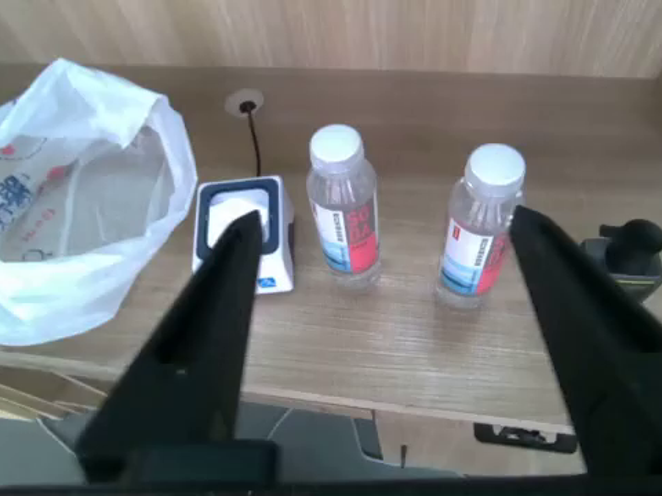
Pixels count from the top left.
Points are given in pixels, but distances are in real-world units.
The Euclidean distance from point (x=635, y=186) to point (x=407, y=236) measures 0.294 meters.
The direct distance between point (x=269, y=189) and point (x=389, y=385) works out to 0.240 meters.
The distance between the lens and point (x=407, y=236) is 0.527 meters.
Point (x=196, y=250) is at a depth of 0.464 meters.
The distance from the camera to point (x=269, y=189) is 0.492 meters.
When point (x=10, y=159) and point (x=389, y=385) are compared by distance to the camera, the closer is point (x=389, y=385).
